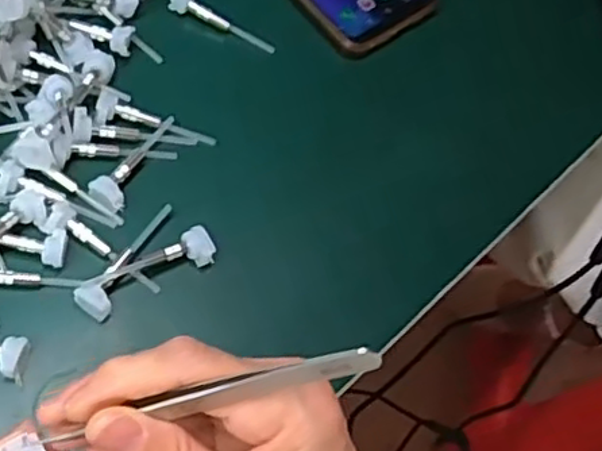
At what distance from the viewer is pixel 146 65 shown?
0.423 meters

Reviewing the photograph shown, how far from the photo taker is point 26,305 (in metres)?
0.352

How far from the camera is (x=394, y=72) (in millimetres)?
456

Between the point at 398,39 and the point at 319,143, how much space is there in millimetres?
85

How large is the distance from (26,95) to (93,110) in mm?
39

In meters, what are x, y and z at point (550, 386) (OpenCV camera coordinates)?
(0.283, 0.187, 0.956)

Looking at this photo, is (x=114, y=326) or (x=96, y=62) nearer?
(x=114, y=326)

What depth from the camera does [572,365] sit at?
36.05 inches

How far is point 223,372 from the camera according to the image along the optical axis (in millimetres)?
239

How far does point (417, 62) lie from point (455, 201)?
0.088 m

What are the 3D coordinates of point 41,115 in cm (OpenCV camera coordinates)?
(-13.4, -5.7, 38.0)

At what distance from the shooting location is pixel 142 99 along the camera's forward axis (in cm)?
41.3

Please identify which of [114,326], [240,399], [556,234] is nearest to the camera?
[240,399]

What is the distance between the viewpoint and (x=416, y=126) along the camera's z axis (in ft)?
1.454

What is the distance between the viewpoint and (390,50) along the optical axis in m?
0.459

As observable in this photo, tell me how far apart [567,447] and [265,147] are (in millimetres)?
709

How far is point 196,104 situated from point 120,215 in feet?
0.262

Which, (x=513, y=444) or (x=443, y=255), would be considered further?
(x=513, y=444)

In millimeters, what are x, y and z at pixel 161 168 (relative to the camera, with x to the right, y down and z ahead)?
(-74, -30, 398)

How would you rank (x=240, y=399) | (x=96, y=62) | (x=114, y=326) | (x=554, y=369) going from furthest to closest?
(x=554, y=369) → (x=96, y=62) → (x=114, y=326) → (x=240, y=399)

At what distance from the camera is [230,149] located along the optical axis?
41.2cm

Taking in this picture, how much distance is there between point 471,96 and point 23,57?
0.827 ft

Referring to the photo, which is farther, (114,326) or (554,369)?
(554,369)
